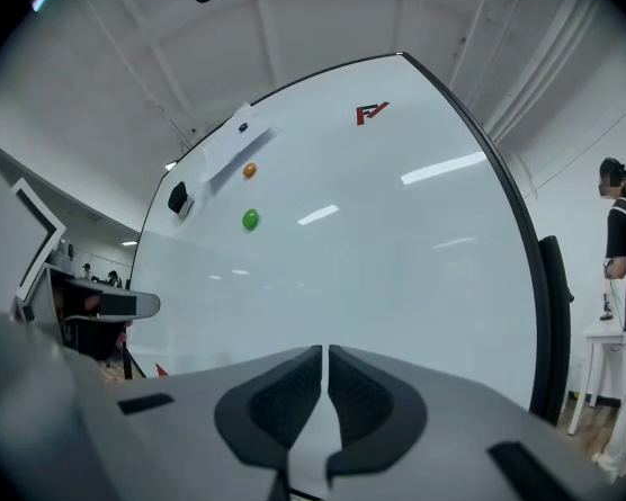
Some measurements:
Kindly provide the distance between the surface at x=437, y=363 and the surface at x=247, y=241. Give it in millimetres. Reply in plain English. The surface at x=437, y=363 and the surface at x=247, y=241 are 275 millimeters apart.
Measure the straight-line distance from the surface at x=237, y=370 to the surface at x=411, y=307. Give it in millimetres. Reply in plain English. The surface at x=411, y=307 lies at a distance from the surface at x=237, y=370 of about 224 millimeters.
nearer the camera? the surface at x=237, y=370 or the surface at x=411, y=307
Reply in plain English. The nearer to the camera, of the surface at x=237, y=370 and the surface at x=411, y=307, is the surface at x=411, y=307.
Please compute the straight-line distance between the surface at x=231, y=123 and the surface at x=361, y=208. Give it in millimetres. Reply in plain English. The distance of the surface at x=231, y=123 from the surface at x=361, y=208 is about 593 millimeters.
